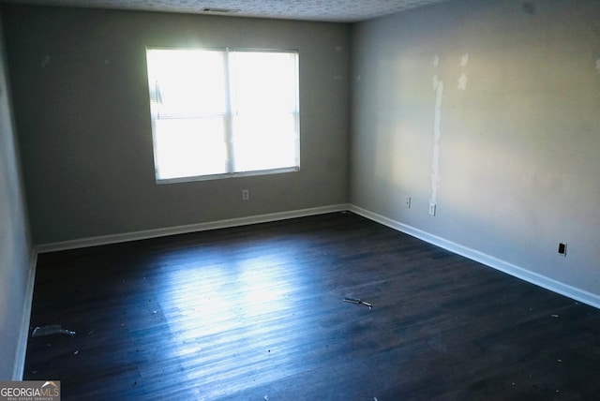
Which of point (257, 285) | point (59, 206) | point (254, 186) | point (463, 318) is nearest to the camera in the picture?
point (463, 318)

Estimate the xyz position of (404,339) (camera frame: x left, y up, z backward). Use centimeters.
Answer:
(-66, -88, -294)

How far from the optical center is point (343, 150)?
5.99 metres

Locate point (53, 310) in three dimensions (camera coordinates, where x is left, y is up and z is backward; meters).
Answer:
(1.79, -0.80, -3.39)

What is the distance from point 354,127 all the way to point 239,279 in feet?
9.08

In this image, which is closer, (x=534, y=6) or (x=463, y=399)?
(x=463, y=399)

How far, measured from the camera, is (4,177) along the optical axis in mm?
2939

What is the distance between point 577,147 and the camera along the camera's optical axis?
132 inches

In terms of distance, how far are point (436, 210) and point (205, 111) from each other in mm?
2668

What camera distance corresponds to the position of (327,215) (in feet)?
19.3

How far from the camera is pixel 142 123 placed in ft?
15.8

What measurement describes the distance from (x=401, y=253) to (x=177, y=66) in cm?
300

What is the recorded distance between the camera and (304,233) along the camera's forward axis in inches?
203

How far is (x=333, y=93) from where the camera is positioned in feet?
18.9

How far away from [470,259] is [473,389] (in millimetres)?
2006

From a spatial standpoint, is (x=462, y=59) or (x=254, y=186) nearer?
(x=462, y=59)

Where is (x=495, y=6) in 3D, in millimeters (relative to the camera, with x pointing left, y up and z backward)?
(-1604, 1596, -3812)

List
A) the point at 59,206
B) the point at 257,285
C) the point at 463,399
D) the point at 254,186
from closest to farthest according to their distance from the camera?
1. the point at 463,399
2. the point at 257,285
3. the point at 59,206
4. the point at 254,186

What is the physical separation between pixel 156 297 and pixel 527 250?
300 cm

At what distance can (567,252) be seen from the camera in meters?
3.50

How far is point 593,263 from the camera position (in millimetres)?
3334

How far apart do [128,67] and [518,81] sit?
11.9 feet
